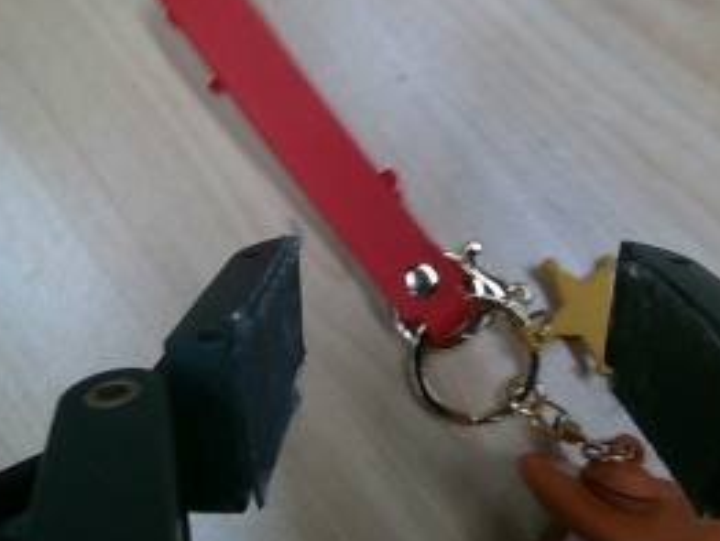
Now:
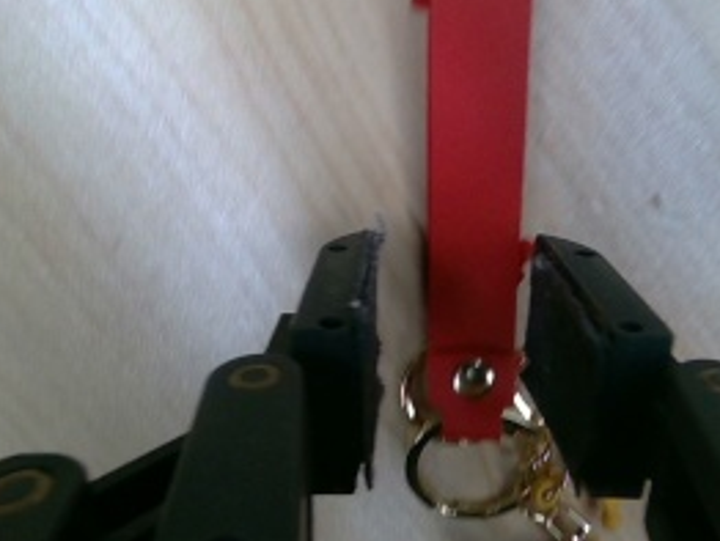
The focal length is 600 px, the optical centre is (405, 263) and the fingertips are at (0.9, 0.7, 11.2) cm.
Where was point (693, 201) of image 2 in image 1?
[573, 141]
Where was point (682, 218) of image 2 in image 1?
[568, 154]
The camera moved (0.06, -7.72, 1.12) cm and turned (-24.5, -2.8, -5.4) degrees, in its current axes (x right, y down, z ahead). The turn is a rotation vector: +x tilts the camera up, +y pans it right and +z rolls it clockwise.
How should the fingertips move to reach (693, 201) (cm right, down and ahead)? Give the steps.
Same point in image 1: (573, 141)
Lens distortion: small
With the camera's turn undone = (573, 141) rotated by (24.5, 2.8, 5.4) degrees = (671, -154)
Parallax in y = -154 - 201 = -355 px
Pixels from centre = -154 - 263 = -417 px
Depth = (focal length · move down - pixels from centre · move ahead) / parallax = (600 · (-7.72) - (-417) · 1.12) / (-355) = (-4632 - (-467.04)) / (-355) = -4164.96 / (-355) = 11.7 cm
Right of the camera = (x - centre x) · depth / focal length = (693 - 405) · 11.7 / 600 = 5.6 cm
Down from the camera = (y - centre y) · depth / focal length = (201 - 263) · 11.7 / 600 = -1.2 cm
From the fingertips = (right, down, depth) - fingertips = (5.6, -1.2, 11.7) - (0.9, 0.7, 11.2) = (4.7, -1.9, 0.5) cm
Would the fingertips close on that exact spot? maybe
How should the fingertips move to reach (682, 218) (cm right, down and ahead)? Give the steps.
Same point in image 1: (568, 154)
Lens distortion: small
With the camera's turn undone = (568, 154) rotated by (24.5, 2.8, 5.4) degrees = (661, -136)
Parallax in y = -136 - 218 = -354 px
Pixels from centre = -136 - 263 = -399 px
Depth = (focal length · move down - pixels from centre · move ahead) / parallax = (600 · (-7.72) - (-399) · 1.12) / (-354) = (-4632 - (-446.88)) / (-354) = -4185.12 / (-354) = 11.8 cm
Right of the camera = (x - centre x) · depth / focal length = (682 - 405) · 11.8 / 600 = 5.4 cm
Down from the camera = (y - centre y) · depth / focal length = (218 - 263) · 11.8 / 600 = -0.9 cm
From the fingertips = (right, down, depth) - fingertips = (5.4, -0.9, 11.8) - (0.9, 0.7, 11.2) = (4.5, -1.6, 0.6) cm
Would the fingertips close on that exact spot? maybe
